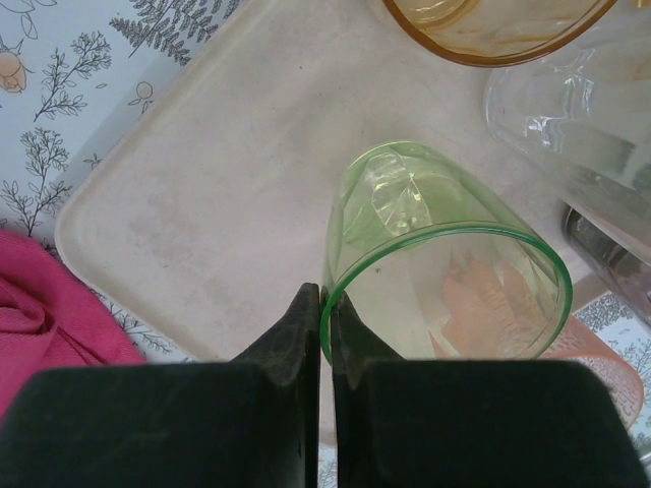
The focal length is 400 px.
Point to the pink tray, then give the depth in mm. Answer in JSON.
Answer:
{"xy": [203, 183], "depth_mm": 224}

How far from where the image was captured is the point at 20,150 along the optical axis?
0.213 meters

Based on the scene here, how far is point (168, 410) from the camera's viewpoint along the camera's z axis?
3.1 cm

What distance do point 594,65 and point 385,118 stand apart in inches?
4.38

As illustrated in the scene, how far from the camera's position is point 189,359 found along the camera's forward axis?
11.20 inches

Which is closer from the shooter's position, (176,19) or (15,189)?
(176,19)

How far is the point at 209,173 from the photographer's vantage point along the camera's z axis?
0.727ft

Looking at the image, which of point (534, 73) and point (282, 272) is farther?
point (282, 272)

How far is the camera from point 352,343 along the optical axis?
0.090 m

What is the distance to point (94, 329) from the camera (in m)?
0.258

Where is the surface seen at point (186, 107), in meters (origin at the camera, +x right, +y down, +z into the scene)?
(-0.070, -0.071, 0.205)

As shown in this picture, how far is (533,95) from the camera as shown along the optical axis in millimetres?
211

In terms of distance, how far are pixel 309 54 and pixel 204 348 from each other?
199mm

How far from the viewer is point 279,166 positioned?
8.73 inches

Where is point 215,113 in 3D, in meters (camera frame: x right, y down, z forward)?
(-0.056, -0.069, 0.207)

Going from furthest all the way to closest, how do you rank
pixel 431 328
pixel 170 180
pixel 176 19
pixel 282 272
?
pixel 282 272 > pixel 170 180 > pixel 176 19 > pixel 431 328

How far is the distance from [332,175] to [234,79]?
0.071 meters

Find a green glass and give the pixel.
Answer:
[448,275]
